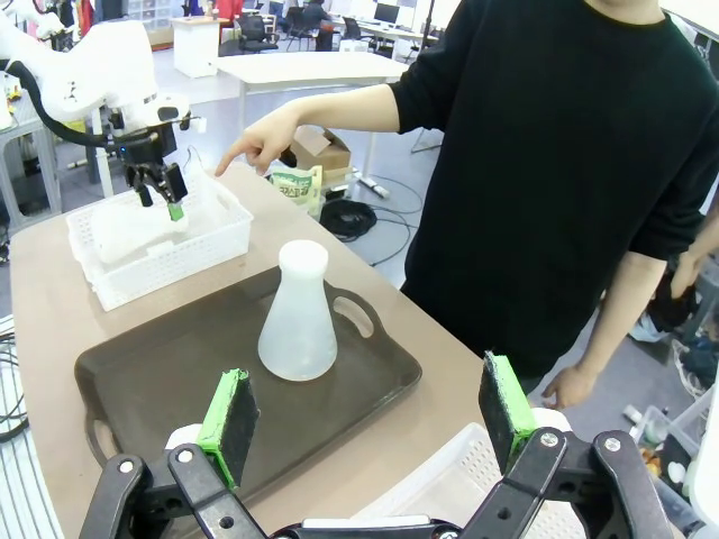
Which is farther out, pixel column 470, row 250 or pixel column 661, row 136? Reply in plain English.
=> Pixel column 470, row 250 sits farther back.
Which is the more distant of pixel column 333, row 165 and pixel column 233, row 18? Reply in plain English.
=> Pixel column 233, row 18 is deeper.
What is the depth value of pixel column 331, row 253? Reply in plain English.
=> About 72.6cm from the camera.
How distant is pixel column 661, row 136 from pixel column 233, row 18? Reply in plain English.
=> Estimated: 638.1cm.
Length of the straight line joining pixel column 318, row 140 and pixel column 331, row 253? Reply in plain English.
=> I'd say 184.0cm.
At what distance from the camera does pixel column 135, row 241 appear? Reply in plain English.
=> It's 66.9cm away.
